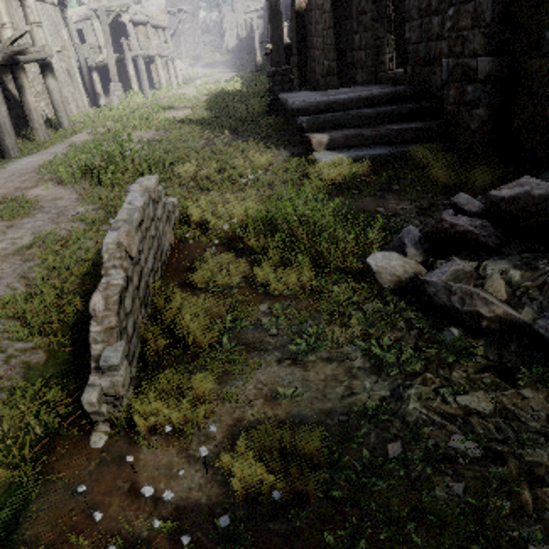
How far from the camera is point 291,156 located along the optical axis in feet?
32.1

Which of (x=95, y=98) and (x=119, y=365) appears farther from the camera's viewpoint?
(x=95, y=98)

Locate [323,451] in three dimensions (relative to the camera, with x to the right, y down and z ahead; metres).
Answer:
(0.27, 1.05, 3.37)

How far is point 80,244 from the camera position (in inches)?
244

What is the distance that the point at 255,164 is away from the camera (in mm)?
9184

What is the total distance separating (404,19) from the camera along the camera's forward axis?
1088 cm

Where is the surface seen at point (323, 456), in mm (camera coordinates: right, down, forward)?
(267, 1083, 3387)

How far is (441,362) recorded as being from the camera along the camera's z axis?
4.12 metres

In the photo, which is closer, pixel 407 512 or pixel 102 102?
pixel 407 512

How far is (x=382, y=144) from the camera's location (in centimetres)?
939

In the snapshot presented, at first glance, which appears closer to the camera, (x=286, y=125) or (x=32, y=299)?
(x=32, y=299)

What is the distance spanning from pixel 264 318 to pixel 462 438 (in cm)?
183

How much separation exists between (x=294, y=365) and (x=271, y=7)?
39.5 ft

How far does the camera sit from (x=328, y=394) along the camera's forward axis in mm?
3873

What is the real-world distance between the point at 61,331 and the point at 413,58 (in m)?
9.08

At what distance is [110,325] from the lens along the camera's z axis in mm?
3699

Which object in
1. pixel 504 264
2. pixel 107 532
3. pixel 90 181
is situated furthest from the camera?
pixel 90 181

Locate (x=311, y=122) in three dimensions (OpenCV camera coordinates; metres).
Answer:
(0.62, -2.74, 9.77)

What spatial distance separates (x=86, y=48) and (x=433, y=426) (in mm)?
31537

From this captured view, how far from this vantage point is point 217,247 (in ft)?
20.6

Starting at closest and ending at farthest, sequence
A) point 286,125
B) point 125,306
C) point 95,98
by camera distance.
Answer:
1. point 125,306
2. point 286,125
3. point 95,98

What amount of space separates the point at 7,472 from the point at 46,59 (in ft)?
54.5

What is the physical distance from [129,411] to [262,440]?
3.13 ft
